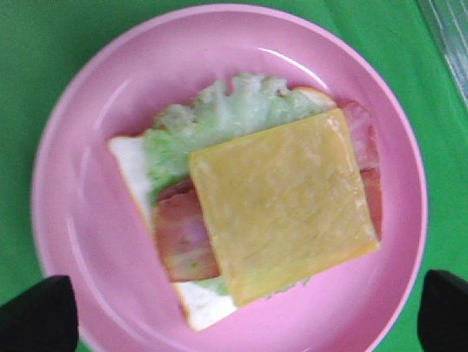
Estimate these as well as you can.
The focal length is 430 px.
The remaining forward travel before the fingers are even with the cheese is 9.9 cm.
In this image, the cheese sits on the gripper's right.
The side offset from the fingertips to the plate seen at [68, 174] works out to 8.5 cm to the left.
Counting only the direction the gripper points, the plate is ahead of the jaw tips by 9.7 cm.
